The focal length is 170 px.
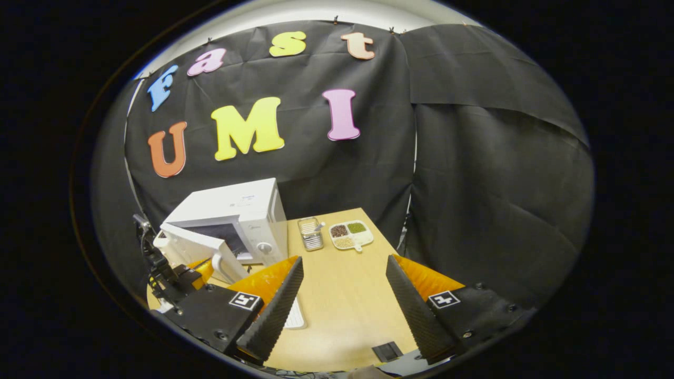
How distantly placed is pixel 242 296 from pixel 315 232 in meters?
0.533

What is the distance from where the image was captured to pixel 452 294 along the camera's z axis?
0.197 feet

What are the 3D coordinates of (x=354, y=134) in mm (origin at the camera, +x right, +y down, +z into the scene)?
(76, -334, 776)

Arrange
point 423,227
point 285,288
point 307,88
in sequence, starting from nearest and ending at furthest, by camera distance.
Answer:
point 285,288 → point 307,88 → point 423,227

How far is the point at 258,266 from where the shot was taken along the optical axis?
19.72 inches

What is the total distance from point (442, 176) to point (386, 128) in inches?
16.03

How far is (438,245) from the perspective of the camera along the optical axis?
83.6cm

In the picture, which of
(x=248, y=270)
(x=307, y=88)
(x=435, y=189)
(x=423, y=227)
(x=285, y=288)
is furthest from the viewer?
(x=423, y=227)

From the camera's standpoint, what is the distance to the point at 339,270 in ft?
1.608

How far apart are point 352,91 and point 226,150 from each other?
0.692 metres

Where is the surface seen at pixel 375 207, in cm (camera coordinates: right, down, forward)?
(22.2, 8.8, 99.8)

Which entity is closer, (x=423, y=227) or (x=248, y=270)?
(x=248, y=270)

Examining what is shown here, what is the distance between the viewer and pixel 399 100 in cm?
75.0

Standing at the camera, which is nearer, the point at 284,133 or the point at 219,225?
the point at 219,225

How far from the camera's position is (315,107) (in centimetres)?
68.3

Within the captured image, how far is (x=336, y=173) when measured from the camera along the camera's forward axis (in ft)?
2.778

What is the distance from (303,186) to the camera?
825 mm

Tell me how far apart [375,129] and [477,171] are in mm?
549

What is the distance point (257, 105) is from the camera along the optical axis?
60.9cm

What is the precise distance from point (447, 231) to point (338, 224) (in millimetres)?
604

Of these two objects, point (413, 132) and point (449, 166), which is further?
point (413, 132)

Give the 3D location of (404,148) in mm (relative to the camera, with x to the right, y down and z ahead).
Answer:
(373, -297, 870)

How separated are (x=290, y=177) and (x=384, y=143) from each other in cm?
52.3
